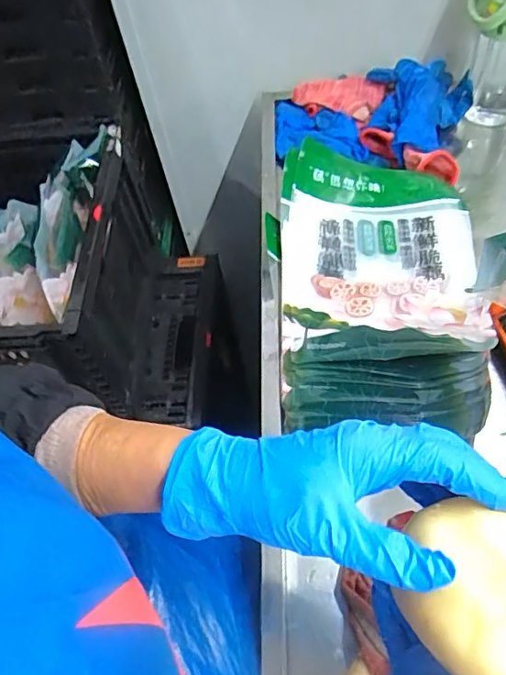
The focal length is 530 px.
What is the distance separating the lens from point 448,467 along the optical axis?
0.763ft

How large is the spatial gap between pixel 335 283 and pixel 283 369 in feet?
0.414

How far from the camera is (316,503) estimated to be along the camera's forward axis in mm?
230

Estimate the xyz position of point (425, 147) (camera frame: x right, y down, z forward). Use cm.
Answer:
(23.0, -23.9, 72.3)

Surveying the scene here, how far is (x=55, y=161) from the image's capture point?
0.933 metres

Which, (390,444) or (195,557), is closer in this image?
(390,444)

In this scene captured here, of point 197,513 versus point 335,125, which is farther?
point 335,125

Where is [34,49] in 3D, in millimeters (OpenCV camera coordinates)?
(-292, -381, 848)

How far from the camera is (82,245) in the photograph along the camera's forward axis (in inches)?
28.18

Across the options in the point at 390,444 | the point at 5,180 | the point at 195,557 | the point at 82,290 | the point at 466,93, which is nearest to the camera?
the point at 390,444

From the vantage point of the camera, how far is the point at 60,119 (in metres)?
0.907

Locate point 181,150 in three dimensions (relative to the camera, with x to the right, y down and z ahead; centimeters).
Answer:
(-11.9, -31.9, 104.3)

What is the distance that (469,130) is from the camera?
31.50 inches

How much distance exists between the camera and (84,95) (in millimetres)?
884

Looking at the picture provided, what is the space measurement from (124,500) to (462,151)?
745mm

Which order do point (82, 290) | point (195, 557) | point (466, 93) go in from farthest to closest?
point (466, 93) → point (82, 290) → point (195, 557)

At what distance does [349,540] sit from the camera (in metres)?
0.222

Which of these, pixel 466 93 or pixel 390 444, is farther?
pixel 466 93

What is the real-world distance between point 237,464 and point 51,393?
0.127 m

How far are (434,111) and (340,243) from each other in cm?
25.8

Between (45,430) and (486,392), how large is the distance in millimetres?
362

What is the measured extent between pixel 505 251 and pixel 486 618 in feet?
0.766

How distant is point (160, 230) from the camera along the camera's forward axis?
106.9 centimetres
